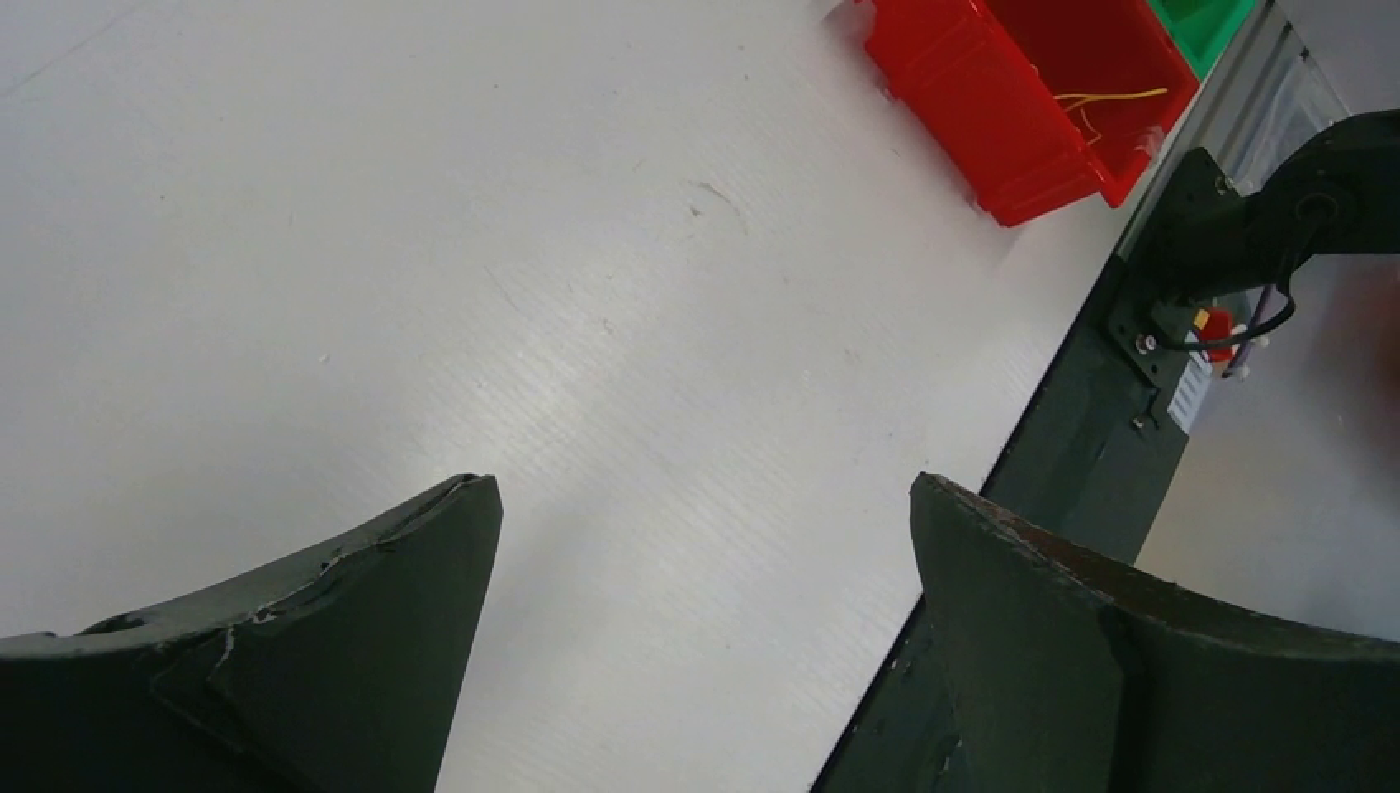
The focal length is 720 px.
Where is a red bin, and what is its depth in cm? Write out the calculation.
Location: (979, 58)
Edges: (915, 113), (1181, 113)
Size in the image = 1181 - 915 = 266 px
Actual size ≈ 15.0 cm
Distance = focal length × actual size / size in the image = 720 × 15.0 / 266 = 40.6 cm
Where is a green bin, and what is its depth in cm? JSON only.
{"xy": [1197, 32], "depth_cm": 44.6}
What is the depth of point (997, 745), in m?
0.104
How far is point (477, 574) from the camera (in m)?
0.137
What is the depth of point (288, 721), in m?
0.076
